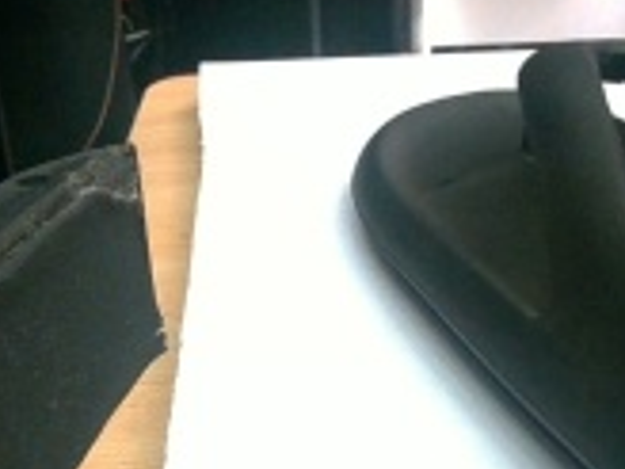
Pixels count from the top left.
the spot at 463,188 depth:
26.8 centimeters
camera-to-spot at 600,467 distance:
15.4 centimeters
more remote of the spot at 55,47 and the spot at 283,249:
the spot at 55,47
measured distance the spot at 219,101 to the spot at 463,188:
16.7 centimeters
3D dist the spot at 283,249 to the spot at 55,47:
128.1 centimeters
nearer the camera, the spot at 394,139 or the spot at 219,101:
the spot at 394,139
